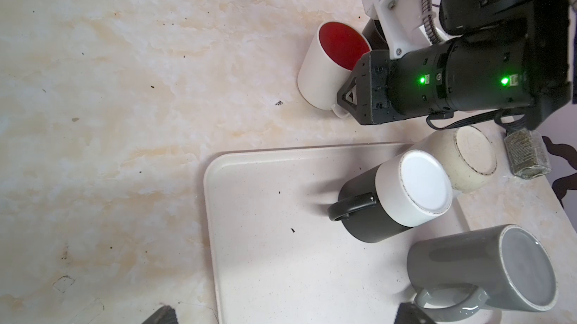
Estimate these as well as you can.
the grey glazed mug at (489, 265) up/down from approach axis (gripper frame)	8.0 centimeters down
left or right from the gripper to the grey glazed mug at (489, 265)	Right
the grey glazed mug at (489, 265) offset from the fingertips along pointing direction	10.9 centimeters
